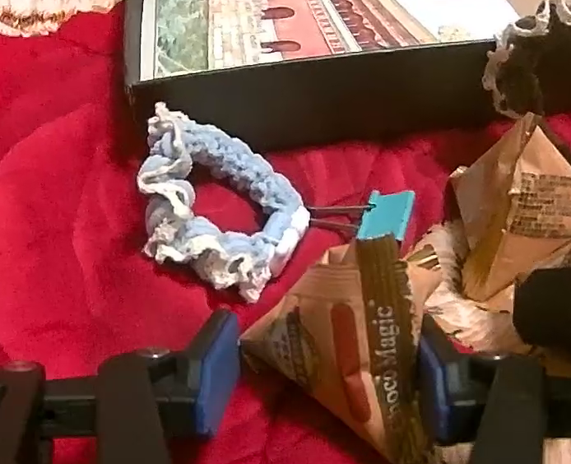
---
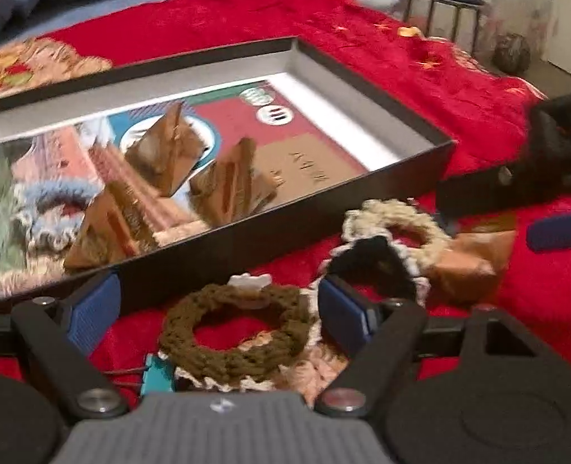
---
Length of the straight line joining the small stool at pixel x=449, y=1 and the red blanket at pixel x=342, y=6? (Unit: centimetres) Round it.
About 91 centimeters.

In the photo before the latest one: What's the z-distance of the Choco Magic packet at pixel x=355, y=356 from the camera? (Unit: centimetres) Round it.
About 13 centimeters.

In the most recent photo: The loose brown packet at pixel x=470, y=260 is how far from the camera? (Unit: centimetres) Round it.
About 22 centimeters.

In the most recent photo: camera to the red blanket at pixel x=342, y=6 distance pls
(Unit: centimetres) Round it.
About 60 centimeters.

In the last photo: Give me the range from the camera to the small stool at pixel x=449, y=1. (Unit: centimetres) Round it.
About 123 centimeters.

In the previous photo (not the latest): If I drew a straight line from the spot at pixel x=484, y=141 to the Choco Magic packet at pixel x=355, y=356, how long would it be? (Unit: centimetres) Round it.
About 14 centimeters.

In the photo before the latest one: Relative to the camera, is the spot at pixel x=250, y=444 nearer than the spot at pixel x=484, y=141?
Yes.

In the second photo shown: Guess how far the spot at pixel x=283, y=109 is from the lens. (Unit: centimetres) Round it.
About 36 centimeters.

